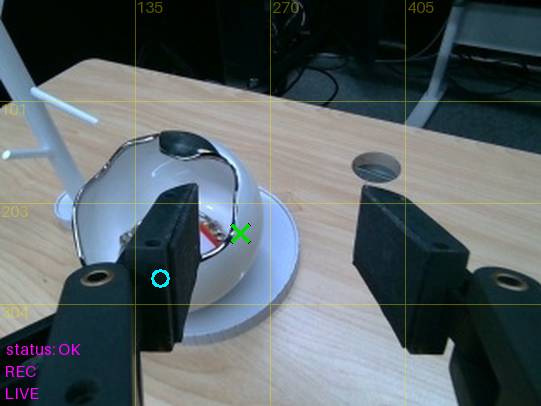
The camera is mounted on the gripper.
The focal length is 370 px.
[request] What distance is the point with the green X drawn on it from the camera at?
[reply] 23.1 centimetres
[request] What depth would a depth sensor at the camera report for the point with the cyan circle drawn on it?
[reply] 7.3 centimetres
